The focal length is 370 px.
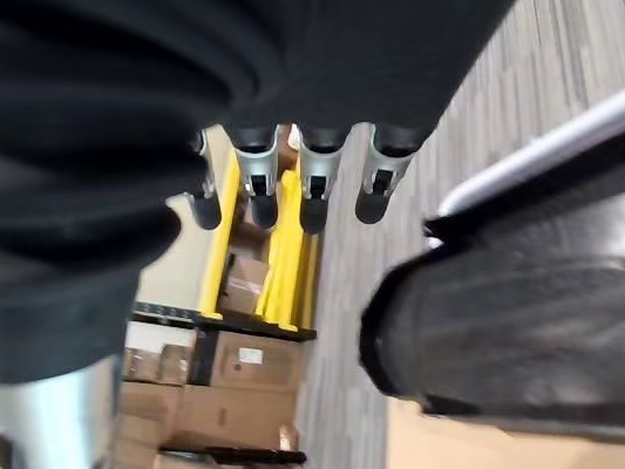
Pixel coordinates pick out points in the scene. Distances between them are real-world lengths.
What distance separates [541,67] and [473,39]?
3.349 ft

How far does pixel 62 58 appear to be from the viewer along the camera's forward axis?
4.7cm

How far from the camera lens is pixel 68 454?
0.066 m

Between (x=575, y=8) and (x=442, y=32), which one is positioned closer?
(x=442, y=32)

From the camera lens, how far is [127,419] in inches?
43.09

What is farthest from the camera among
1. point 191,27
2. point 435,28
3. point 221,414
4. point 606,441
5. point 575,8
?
point 221,414

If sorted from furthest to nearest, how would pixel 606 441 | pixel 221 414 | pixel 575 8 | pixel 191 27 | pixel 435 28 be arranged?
pixel 221 414
pixel 575 8
pixel 606 441
pixel 435 28
pixel 191 27

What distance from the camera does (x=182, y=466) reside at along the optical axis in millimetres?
984

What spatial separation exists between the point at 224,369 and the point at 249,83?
5.120 feet

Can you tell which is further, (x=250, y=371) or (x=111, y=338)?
(x=250, y=371)

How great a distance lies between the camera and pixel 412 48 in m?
0.077

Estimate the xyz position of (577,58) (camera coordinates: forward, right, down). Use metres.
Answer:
(0.853, 0.527, -0.350)

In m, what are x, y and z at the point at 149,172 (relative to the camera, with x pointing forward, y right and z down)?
(0.059, -0.026, -0.010)

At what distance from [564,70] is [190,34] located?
102.4cm

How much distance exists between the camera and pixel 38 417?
59 mm

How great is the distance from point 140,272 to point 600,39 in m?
1.022

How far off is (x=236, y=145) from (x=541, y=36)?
1.052m

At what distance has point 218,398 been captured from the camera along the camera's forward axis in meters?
1.432

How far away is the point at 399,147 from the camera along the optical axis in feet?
0.393

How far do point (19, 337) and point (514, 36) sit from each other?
1.195 meters

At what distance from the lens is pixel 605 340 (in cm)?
18.8

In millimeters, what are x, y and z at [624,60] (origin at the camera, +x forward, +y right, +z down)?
(766, 557, -310)

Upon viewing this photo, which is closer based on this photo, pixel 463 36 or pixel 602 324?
pixel 463 36
